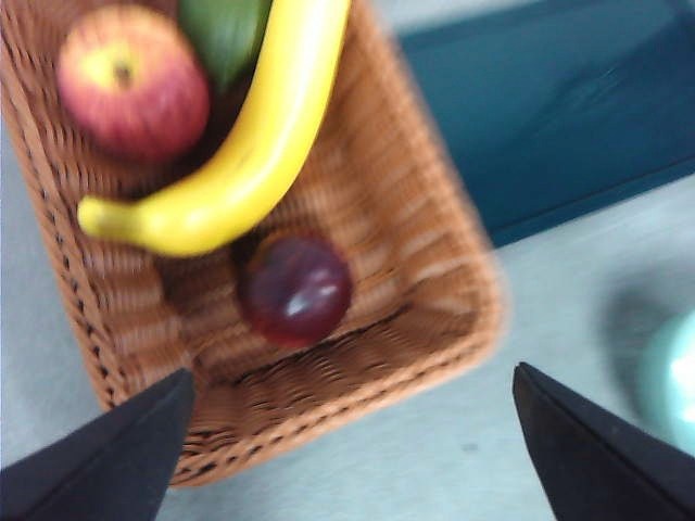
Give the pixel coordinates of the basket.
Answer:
[434,249]

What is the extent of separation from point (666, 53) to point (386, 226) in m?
0.256

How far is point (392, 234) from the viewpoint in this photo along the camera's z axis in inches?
11.65

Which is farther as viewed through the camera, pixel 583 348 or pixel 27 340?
pixel 583 348

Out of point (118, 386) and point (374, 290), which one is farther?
point (374, 290)

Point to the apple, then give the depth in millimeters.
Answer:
(131, 81), 234 millimeters

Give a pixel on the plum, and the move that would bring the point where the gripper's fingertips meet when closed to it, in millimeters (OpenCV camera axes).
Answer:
(294, 291), offset (-29, -16, 105)

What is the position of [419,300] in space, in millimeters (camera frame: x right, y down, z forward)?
(37, 23, 288)

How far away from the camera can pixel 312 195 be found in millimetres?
302

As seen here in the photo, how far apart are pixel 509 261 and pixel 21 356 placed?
11.47 inches

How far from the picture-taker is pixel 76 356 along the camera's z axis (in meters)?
0.274

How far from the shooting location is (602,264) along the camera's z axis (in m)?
0.328

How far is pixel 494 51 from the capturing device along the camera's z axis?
344 millimetres

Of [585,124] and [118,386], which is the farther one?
[585,124]

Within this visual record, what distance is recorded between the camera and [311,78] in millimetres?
260

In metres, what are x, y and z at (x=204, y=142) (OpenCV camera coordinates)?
(-0.087, -0.069, 0.286)

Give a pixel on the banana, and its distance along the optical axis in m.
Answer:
[244, 151], 0.259 m

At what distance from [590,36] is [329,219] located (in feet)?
0.778

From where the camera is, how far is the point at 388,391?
0.763 feet

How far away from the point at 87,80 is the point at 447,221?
186 mm

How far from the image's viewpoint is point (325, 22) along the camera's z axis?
25.9 centimetres
